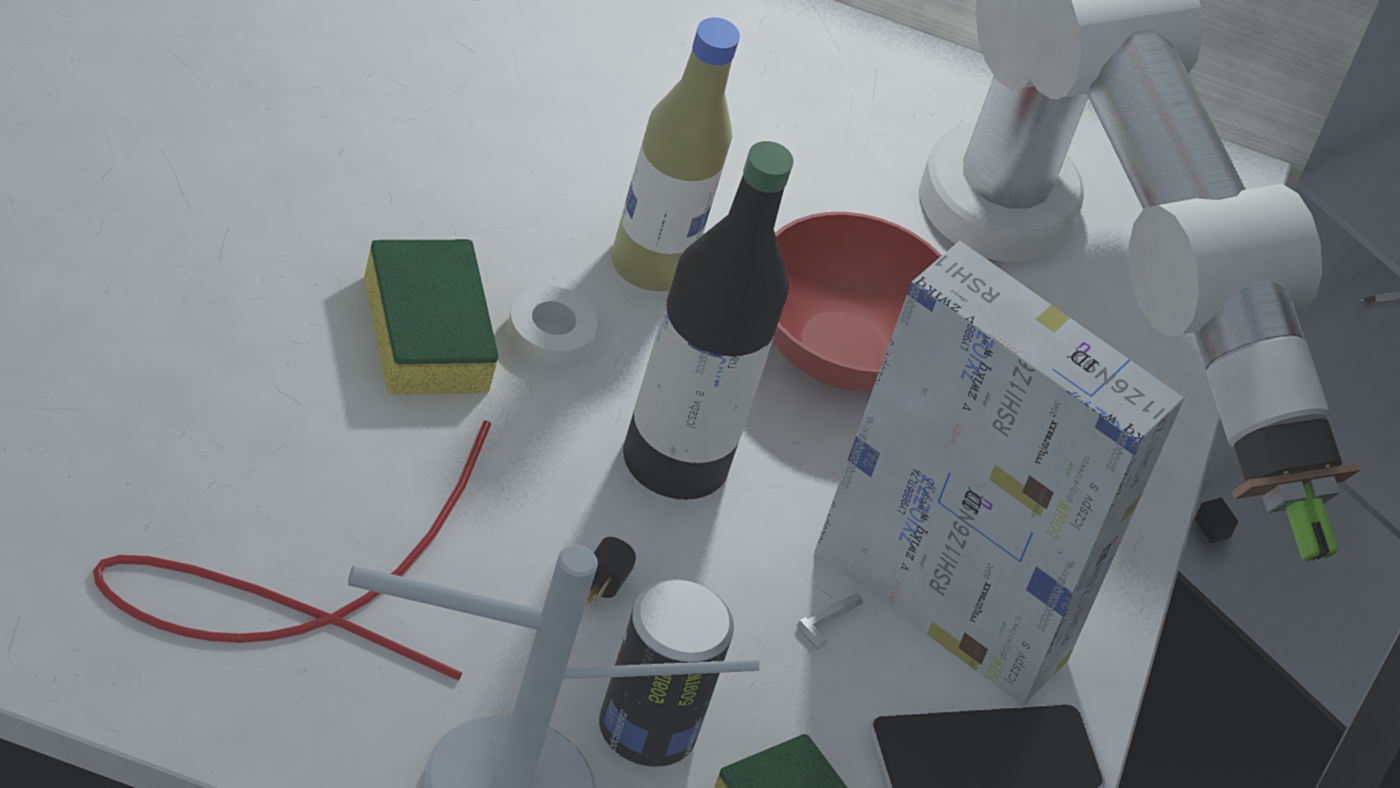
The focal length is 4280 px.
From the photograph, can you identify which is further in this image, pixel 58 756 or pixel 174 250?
pixel 174 250

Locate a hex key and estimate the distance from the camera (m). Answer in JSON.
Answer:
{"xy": [825, 618], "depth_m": 2.898}

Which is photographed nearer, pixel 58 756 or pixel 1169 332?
pixel 58 756

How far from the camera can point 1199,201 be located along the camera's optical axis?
9.556ft

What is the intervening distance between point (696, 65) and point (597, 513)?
31.5 centimetres

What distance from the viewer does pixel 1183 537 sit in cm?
302.6

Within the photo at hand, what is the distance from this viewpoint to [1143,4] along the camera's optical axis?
2974mm

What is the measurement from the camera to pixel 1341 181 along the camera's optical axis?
3858mm

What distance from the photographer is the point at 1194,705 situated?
4.097 meters

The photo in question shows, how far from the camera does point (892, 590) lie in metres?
2.914

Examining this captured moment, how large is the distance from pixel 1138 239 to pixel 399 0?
2.060 feet

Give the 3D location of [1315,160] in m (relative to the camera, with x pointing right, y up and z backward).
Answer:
(0.554, 0.210, -3.853)

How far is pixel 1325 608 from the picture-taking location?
4203 mm

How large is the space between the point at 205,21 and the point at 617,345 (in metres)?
0.411

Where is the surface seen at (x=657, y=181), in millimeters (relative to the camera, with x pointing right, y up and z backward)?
(-30, 149, -3001)

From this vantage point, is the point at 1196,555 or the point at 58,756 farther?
the point at 1196,555

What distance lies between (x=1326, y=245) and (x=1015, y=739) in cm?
128.5

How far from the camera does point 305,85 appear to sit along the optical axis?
3.141m
